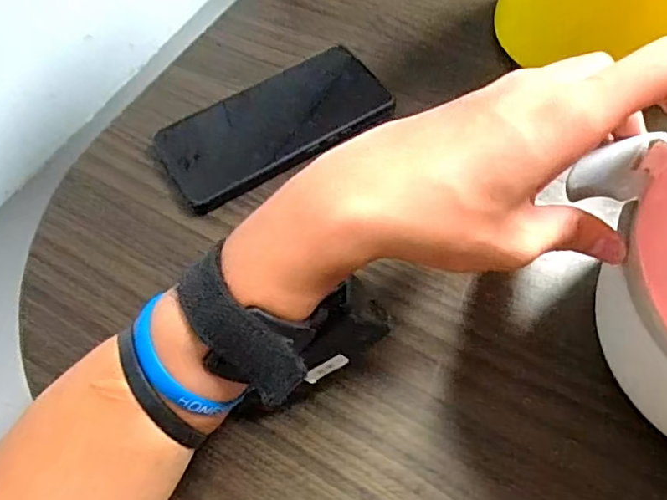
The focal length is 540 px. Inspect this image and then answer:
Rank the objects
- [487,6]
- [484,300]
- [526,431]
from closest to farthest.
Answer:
[526,431] → [484,300] → [487,6]

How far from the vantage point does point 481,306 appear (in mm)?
317

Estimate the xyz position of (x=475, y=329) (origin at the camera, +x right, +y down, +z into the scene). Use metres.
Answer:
(0.083, 0.046, 0.311)

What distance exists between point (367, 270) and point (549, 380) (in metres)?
0.121

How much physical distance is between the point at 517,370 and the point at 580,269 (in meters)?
0.076

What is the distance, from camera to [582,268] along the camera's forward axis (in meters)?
0.322

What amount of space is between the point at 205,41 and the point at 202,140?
11.3 centimetres

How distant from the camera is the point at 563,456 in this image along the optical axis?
278 millimetres

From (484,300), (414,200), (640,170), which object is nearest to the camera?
(414,200)

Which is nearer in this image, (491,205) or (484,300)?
(491,205)

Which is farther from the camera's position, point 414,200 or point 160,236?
point 160,236

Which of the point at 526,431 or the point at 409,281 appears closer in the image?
the point at 526,431

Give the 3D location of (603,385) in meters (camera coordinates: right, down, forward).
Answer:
(0.149, 0.075, 0.293)

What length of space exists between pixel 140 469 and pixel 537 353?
21.5 cm

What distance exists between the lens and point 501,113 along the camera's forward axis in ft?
0.670

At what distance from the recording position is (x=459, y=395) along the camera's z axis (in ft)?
0.967

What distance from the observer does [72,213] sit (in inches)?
14.16

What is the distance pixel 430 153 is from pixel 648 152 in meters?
0.117

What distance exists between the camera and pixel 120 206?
361mm

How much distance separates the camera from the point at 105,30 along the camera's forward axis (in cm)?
139.4

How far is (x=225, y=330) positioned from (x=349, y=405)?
114 mm

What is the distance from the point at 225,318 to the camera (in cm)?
20.9

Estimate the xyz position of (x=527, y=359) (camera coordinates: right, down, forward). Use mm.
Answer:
(111, 63, 303)
